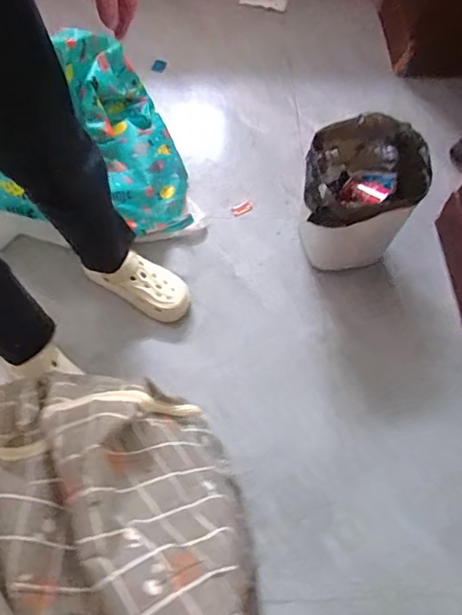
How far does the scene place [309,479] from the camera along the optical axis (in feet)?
3.14

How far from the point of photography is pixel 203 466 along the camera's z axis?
2.039ft

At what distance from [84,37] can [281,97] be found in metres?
0.57

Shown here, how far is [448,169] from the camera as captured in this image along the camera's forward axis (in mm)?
1287

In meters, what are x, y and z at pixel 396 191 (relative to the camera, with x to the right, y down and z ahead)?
(0.337, -0.237, 1.009)

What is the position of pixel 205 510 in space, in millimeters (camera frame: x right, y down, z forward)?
(-29, 223, 547)

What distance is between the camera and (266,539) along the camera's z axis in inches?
35.85

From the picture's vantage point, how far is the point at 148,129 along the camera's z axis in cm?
118.1

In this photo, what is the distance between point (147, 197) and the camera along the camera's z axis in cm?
110.3

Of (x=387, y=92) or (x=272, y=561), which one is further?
(x=387, y=92)

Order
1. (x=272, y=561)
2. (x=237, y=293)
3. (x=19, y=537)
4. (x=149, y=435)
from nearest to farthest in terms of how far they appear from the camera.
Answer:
(x=19, y=537)
(x=149, y=435)
(x=272, y=561)
(x=237, y=293)

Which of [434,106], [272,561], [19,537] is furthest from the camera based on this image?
[434,106]

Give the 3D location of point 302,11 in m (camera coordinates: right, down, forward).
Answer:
(0.224, -0.935, 1.536)

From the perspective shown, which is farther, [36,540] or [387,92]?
[387,92]

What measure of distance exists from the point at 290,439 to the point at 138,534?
0.55 meters

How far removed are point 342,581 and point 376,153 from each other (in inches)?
32.65

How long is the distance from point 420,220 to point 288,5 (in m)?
0.88

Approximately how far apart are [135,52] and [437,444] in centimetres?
134.6

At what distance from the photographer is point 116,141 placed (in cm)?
111.4

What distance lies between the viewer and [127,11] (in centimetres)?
55.9

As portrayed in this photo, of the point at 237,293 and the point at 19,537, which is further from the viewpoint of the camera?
the point at 237,293

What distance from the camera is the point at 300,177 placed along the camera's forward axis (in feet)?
4.15

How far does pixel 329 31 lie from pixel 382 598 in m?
1.54
